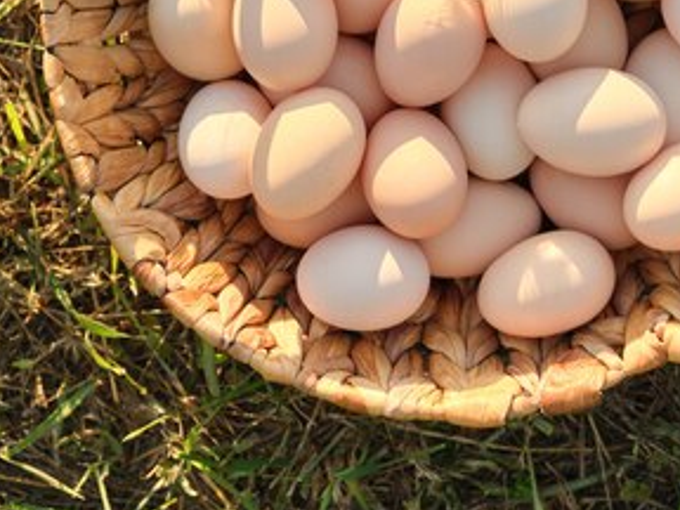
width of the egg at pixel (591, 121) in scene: 41 mm
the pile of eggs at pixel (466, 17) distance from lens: 841 mm
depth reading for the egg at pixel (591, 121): 832 mm
